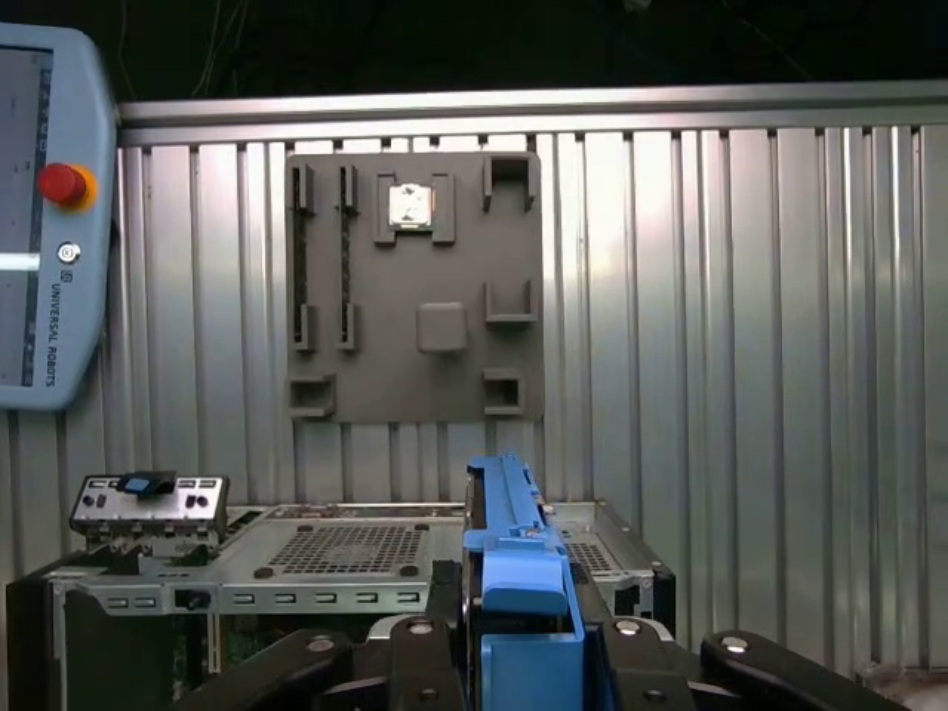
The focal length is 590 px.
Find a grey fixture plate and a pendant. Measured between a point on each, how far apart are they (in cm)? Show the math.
Grey fixture plate: at (415, 282), depth ≈ 47.2 cm
Pendant: at (46, 222), depth ≈ 44.5 cm
Gap in the image plane ≈ 28.5 cm
Depth gap = 47.2 − 44.5 = 2.7 cm
Straight-line distance = √(gap in the image plane² + depth gap²) = √(28.5² + 2.7²) = 28.6 cm
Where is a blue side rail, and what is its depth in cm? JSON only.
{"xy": [514, 548], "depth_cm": 13.1}
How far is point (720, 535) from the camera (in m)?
0.485
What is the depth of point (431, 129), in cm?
47.9
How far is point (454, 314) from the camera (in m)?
0.336
